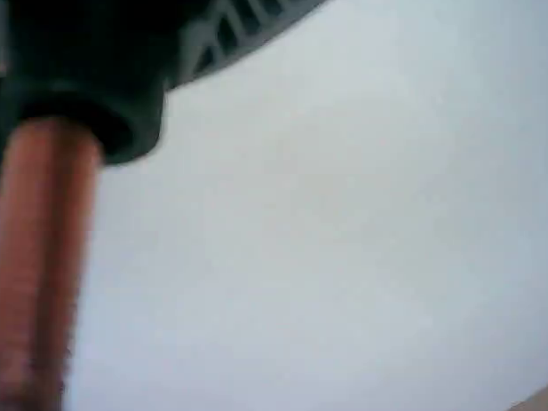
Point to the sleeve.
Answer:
(81,88)

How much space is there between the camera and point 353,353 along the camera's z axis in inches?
7.76

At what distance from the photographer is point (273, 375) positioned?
197 millimetres

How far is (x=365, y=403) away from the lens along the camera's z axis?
18.7cm

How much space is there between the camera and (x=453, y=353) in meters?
0.195
